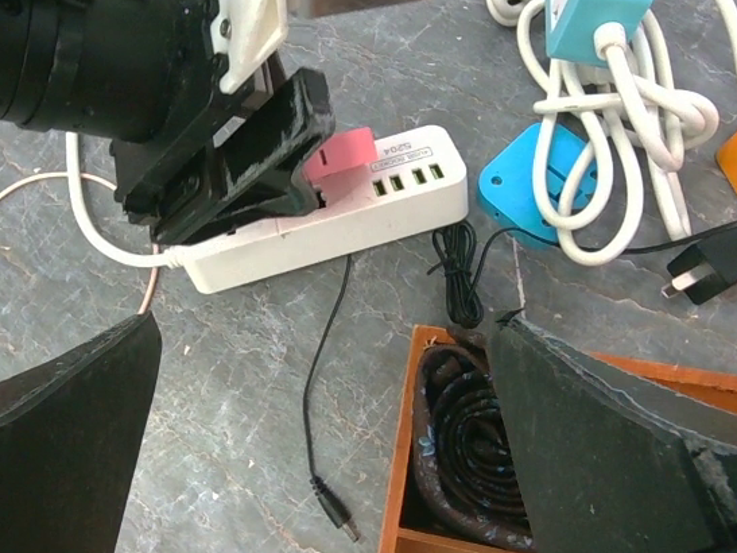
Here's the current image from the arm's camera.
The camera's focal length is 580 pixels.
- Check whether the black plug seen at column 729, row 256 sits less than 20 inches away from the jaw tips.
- Yes.
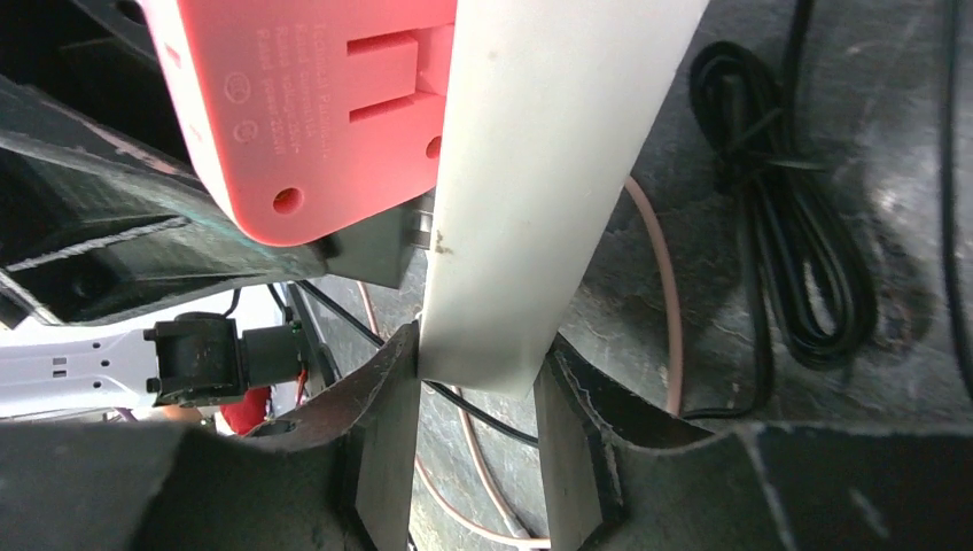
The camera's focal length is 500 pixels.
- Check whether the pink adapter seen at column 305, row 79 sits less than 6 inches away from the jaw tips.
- Yes.
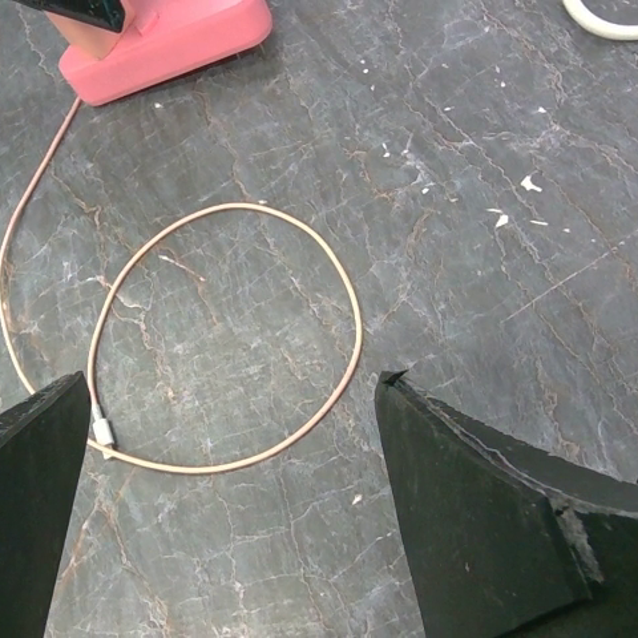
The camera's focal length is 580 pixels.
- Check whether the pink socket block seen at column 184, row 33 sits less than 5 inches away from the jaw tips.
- No.
